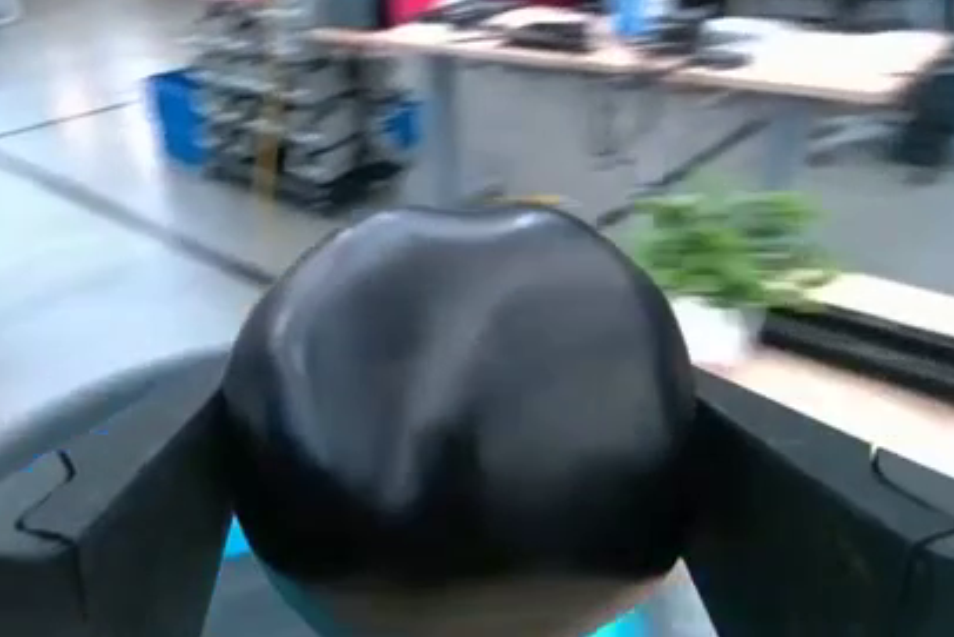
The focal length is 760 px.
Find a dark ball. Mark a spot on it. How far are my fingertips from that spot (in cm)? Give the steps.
Where the fingertips would meet: at (448, 397), depth ≈ 11.0 cm
Dark ball: at (447, 398), depth ≈ 7.9 cm
Forward = object depth - fingertip depth = 7.9 - 11.0 = -3.1 cm
Right of the fingertips ≈ -0.3 cm
Down from the fingertips ≈ -0.5 cm
Distance = sqrt(forward^2 + right^2 + down^2) = sqrt((-3.1)^2 + (-0.3)^2 + (-0.5)^2) = 3.2 cm
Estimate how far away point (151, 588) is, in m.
0.07
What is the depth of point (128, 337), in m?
2.47
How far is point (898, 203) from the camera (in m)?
2.96
